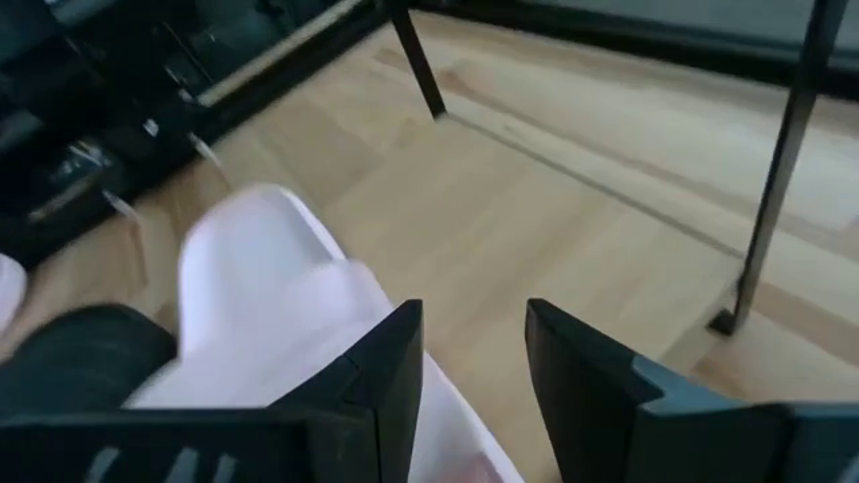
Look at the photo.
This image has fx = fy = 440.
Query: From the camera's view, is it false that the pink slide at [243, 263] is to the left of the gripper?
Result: no
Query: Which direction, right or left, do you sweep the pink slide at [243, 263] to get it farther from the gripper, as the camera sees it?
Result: left
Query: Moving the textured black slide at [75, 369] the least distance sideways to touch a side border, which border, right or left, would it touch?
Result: left
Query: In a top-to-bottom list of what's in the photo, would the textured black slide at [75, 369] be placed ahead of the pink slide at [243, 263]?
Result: no
